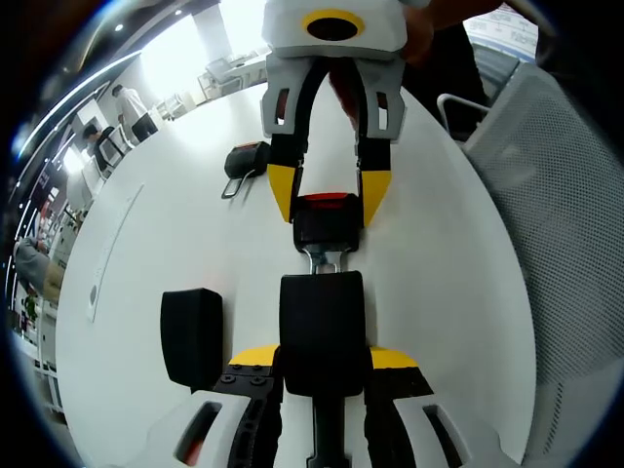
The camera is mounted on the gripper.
How far from the camera would you say the spot at (327, 189) is? Reply in plain English. -> The depth is 18.7 cm.
From this vantage point, how far off is the spot at (425, 248)? Reply in plain English. -> The depth is 14.7 cm.
How far apart, point to point, are the spot at (173, 370) and the spot at (185, 184)? Reply in plain English. -> I'd say 23.6 cm.
